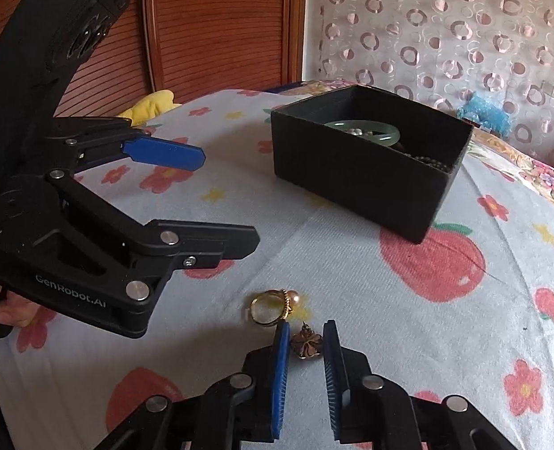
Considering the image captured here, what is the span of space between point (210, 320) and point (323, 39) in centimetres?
236.7

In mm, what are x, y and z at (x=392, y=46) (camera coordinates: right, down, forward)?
(781, -1345, 1572)

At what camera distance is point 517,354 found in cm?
9.7

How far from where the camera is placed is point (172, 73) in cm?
80.4

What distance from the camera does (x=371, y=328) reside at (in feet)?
0.406

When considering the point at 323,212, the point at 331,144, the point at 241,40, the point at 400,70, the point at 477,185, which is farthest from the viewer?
the point at 400,70

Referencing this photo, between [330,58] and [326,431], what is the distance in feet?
7.817

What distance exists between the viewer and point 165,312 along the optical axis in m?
0.137

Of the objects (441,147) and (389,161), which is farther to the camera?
(441,147)

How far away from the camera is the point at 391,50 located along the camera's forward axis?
1.596 metres

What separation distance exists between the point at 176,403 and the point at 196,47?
1.071 m

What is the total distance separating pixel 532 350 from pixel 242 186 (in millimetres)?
238

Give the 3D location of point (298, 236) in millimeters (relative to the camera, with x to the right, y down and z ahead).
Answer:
(14, 7, 173)

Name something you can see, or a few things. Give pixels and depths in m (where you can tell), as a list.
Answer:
- black open box (365, 184): 0.165 m
- pearl (271, 307): 0.136 m
- wooden panel wall (219, 28)
- small brown flower charm (306, 345): 0.117 m

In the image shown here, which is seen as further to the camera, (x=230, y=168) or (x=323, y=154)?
(x=230, y=168)

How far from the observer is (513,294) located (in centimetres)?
12.7

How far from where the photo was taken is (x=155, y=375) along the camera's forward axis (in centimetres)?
11.0

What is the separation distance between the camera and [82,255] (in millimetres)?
69
